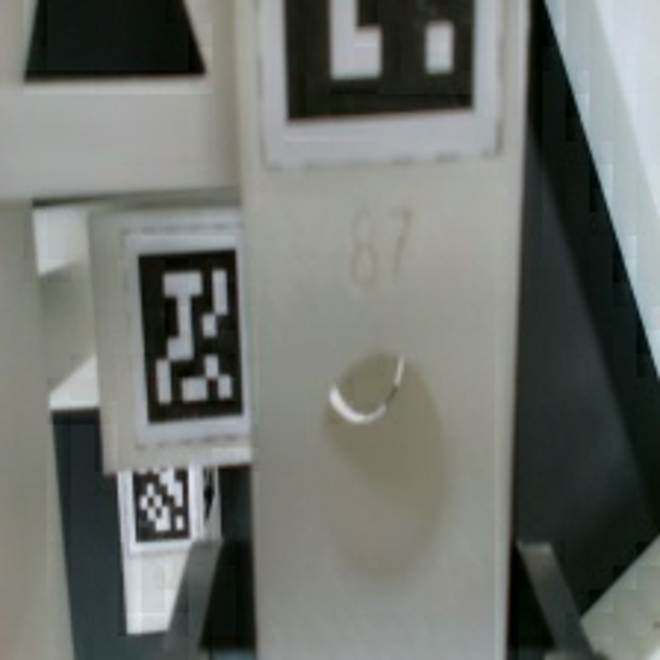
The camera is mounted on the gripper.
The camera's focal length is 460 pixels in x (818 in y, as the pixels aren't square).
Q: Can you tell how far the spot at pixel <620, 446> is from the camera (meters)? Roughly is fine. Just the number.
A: 0.21
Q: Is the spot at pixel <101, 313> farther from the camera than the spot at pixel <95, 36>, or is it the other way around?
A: spot at pixel <95, 36>
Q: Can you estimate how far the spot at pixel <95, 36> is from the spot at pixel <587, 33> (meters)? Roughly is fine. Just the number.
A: 0.19
